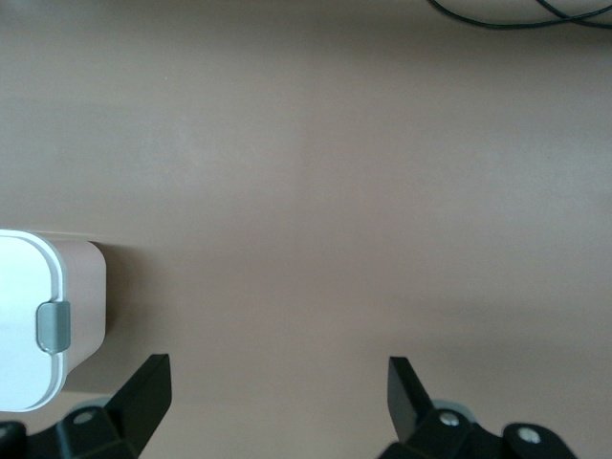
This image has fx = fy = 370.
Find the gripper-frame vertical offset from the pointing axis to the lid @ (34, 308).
7.0 cm down
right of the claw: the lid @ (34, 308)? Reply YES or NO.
NO
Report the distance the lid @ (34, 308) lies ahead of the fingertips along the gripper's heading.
28.9 cm
